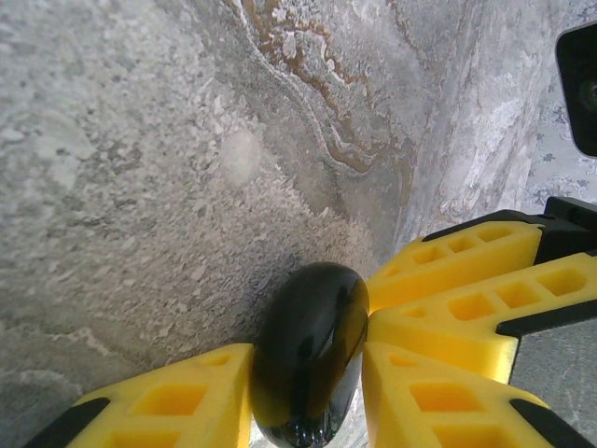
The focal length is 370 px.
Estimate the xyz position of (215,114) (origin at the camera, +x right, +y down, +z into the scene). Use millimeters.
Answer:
(-18, -22, 74)

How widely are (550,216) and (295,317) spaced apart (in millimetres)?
112

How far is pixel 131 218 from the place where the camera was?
0.212ft

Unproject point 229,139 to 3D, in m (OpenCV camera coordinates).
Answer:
(-0.016, -0.018, 0.078)

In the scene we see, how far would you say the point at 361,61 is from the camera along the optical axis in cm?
11.0

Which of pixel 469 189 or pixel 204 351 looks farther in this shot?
pixel 469 189

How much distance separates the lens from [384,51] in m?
0.119

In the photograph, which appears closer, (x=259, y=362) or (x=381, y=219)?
(x=259, y=362)

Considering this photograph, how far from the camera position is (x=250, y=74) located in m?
0.078

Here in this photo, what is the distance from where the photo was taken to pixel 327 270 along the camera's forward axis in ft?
0.303

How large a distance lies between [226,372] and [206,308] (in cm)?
1.7

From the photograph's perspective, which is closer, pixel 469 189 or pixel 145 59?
pixel 145 59

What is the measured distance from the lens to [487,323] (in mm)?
88

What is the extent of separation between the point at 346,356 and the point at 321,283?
0.064 feet

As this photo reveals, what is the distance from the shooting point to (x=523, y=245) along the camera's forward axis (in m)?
0.117

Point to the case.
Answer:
(313, 317)

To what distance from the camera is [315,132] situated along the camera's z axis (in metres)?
0.100

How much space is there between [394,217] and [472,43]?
10.3 centimetres
